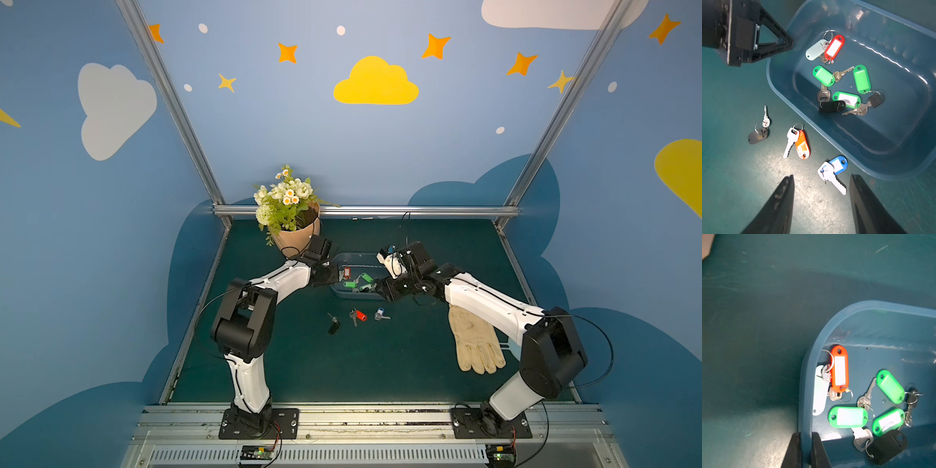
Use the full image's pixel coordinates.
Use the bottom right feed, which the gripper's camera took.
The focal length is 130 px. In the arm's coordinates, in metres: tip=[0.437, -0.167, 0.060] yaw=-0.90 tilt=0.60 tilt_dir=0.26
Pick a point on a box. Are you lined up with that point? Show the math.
Box: at (925, 312)
Where the gripper would land if it went straight down: (794, 409)
Offset right in the image ≈ 0.098 m
Offset up in the image ≈ 0.087 m
Image right, in the arm's axes = (cos(yaw), sin(yaw)) = (cos(-0.90), sin(-0.90)) = (0.622, -0.783)
Image up, in the arm's axes = (-sin(yaw), cos(yaw)) = (0.783, 0.622)
Move = offset right × image right + offset up × image up = 0.098 × (0.622, -0.783) + 0.087 × (0.783, 0.622) = (0.129, -0.023) m
Goal = tip + move = (0.437, -0.167) + (0.129, -0.023) = (0.566, -0.190) m
Length of the move = √(0.129² + (-0.023)²) = 0.131 m
Lined up (within 0.02 m)? 0.131 ≥ 0.02, so no
